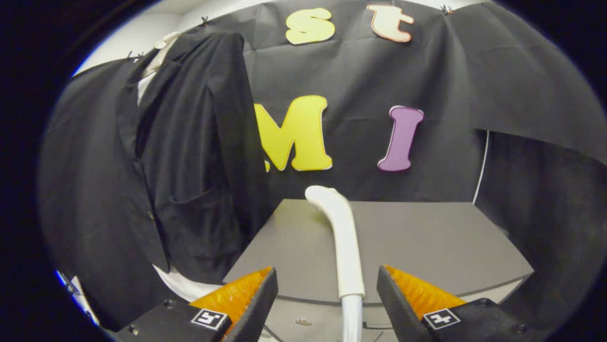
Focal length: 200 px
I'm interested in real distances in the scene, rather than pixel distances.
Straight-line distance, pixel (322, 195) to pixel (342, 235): 4.7 in.
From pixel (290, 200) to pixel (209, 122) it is 12.6 in.
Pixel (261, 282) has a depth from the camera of 4.2 in.
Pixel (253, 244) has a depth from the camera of 13.0 in.
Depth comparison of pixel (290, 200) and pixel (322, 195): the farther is pixel (290, 200).
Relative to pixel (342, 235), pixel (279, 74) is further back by 14.4 in.
